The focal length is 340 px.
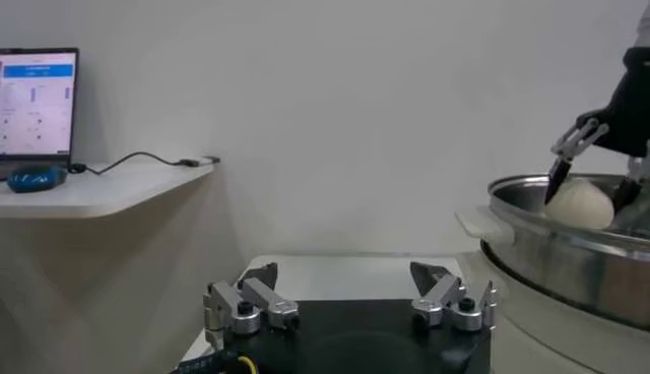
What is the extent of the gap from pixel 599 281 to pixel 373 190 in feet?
1.58

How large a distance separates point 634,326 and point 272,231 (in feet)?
2.12

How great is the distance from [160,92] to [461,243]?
2.462ft

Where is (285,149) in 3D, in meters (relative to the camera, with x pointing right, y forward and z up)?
(-0.087, 0.742, 0.094)

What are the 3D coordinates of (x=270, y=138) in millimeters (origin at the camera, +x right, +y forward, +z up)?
(-120, 741, 119)

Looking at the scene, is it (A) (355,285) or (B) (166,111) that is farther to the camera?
(B) (166,111)

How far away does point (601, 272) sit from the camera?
275 mm

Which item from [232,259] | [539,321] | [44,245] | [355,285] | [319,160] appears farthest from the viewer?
[44,245]

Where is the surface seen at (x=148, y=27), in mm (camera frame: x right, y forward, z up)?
(-383, 721, 357)

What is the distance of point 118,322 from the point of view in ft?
3.03

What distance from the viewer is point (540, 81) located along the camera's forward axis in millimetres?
642

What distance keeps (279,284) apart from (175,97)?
1.555ft

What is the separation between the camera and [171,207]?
817 mm

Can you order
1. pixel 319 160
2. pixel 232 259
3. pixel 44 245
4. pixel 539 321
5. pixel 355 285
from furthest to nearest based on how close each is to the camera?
pixel 44 245
pixel 232 259
pixel 319 160
pixel 355 285
pixel 539 321

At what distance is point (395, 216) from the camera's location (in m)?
0.74

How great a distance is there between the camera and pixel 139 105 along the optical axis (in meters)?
0.77

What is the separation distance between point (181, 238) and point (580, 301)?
0.80 m

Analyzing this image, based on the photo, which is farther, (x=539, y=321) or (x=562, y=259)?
(x=539, y=321)

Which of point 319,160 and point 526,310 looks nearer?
point 526,310

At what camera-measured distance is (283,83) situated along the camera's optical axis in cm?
70.9

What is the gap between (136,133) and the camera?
0.78 meters

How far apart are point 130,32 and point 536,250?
0.85m

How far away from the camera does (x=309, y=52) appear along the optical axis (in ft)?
2.25
